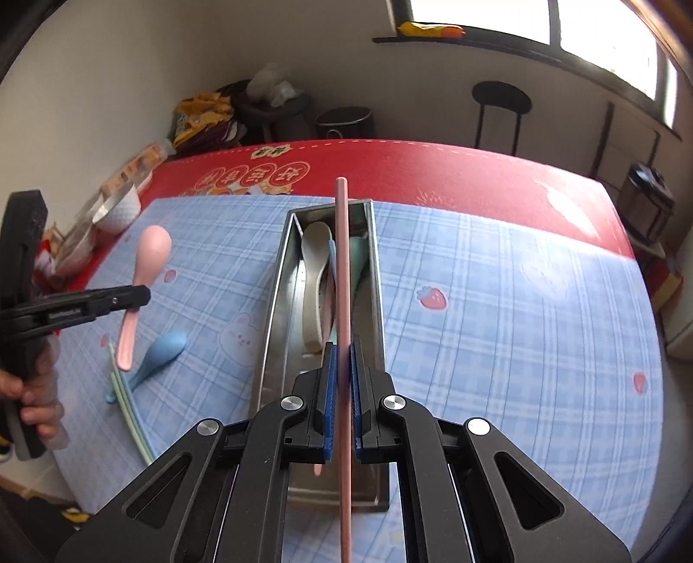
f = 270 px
Measured from the camera, the farther of the steel tray @ (375, 269) and the pink chopstick @ (342, 269) is the steel tray.
Measured from the camera, the farther of the surface at (238, 216) and the surface at (310, 490) is the surface at (238, 216).
Measured from the camera, the farther of the surface at (427, 137) and the surface at (461, 427) is the surface at (427, 137).
Measured from the camera, the farther of the surface at (484, 394) and the surface at (513, 177) is the surface at (513, 177).
Taking depth into account, the pink chopstick @ (342, 269) and the steel tray @ (375, 269) are 9.4 cm apart.
The photo places the surface at (366, 131) at a depth of 95.7 cm.
Taking depth into account, the surface at (513, 177) and the surface at (238, 216) are 43.8 cm apart.
distance from the surface at (310, 490) to the surface at (484, 394) is roughly 15.5 cm
